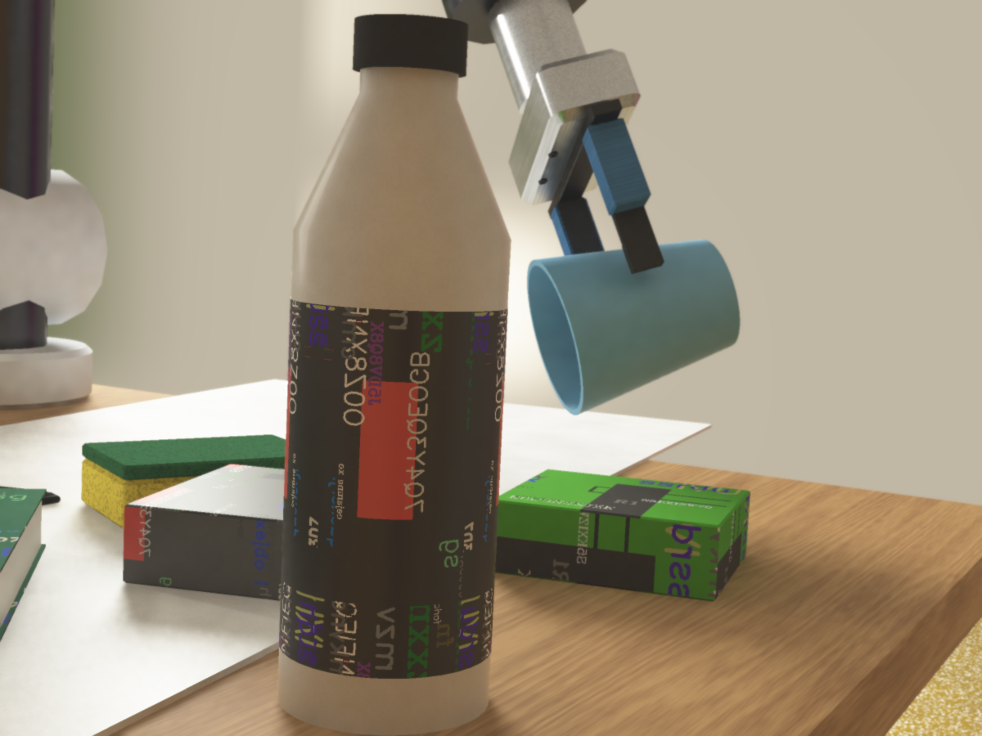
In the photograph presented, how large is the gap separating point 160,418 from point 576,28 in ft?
1.129

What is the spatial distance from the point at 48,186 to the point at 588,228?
37.7 centimetres

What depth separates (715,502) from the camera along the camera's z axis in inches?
21.21

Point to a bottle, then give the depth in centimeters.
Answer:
(394, 403), 34.8 centimeters

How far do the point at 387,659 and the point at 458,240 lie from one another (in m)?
0.108

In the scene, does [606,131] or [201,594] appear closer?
[201,594]

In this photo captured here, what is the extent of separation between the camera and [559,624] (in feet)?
1.521

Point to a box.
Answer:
(623, 533)

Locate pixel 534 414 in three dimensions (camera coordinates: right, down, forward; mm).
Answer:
(30, 31, 946)

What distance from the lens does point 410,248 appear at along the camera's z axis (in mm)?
344

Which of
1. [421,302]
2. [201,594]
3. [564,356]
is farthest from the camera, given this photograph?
[564,356]

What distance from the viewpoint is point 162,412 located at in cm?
87.2

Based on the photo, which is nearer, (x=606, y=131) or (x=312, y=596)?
(x=312, y=596)

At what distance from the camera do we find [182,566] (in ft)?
1.554

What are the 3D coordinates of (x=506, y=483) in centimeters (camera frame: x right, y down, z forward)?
(0.8, 5.8, 69.3)

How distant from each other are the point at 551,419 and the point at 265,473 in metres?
0.401

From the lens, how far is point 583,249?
2.461 feet

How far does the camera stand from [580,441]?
839mm

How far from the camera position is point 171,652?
409 mm
